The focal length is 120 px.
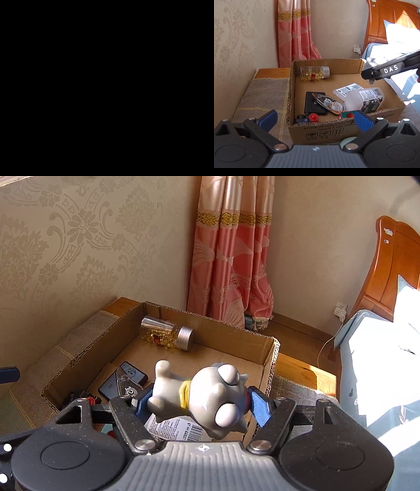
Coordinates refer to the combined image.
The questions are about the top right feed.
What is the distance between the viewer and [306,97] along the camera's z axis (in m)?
0.30

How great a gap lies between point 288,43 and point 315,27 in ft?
2.02

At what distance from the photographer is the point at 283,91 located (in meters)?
0.35

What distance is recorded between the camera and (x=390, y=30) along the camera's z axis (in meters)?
1.11

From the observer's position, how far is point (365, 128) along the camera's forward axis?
0.356ft

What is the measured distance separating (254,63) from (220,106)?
0.27m

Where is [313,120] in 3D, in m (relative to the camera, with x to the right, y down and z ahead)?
(-0.006, 0.072, 0.234)

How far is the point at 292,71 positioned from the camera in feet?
1.05

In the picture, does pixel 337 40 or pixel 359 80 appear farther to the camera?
pixel 337 40

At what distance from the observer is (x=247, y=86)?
37.9 centimetres

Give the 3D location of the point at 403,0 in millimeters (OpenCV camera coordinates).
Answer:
(1208, -1149, 1057)

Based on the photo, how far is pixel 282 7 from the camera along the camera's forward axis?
651mm

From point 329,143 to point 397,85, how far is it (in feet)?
2.67

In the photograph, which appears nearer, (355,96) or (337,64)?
(355,96)

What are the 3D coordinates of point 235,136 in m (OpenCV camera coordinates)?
(-0.052, 0.033, 0.060)

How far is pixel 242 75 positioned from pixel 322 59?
270mm

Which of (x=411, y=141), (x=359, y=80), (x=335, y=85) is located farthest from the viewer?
(x=359, y=80)

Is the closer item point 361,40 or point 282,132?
point 282,132

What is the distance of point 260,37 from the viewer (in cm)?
49.1

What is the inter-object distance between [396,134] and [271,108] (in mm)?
296

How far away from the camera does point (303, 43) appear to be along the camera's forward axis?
1013mm

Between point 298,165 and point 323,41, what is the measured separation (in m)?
1.44

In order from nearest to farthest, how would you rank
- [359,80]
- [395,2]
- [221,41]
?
[221,41] < [359,80] < [395,2]
